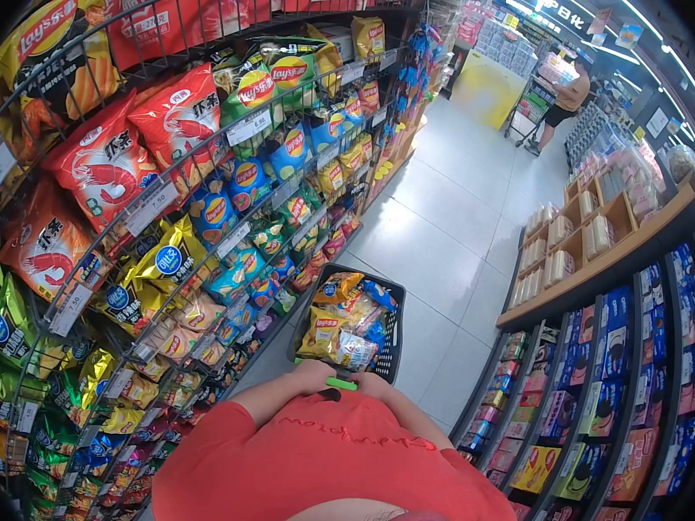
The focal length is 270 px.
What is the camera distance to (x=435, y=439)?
0.418 m

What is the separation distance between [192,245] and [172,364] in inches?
17.33

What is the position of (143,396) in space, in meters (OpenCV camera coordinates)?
(-0.645, 0.428, 0.575)

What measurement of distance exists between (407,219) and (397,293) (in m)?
0.950

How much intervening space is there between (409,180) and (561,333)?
1607 millimetres

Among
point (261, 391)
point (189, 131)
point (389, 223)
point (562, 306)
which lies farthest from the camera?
point (389, 223)

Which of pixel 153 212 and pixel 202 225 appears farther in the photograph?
pixel 202 225

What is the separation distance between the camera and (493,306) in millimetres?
1719

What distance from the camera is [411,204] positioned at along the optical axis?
1996 millimetres

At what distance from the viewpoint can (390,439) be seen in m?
0.299

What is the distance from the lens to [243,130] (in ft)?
1.286

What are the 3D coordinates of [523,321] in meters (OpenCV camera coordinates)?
(1.078, 0.368, 1.346)

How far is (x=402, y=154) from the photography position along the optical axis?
2010 millimetres

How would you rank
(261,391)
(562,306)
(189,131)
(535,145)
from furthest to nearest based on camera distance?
(535,145)
(562,306)
(261,391)
(189,131)

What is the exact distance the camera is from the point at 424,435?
16.84 inches

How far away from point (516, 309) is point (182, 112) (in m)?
1.859

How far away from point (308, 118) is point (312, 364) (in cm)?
65.8

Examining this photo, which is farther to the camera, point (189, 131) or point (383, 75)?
point (383, 75)

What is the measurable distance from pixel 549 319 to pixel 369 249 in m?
1.250

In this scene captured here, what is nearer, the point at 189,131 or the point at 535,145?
the point at 189,131

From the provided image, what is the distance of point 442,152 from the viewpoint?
2358 mm

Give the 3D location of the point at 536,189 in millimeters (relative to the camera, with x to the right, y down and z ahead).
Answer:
(2123, -810, 2367)

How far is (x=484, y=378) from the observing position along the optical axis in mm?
1384
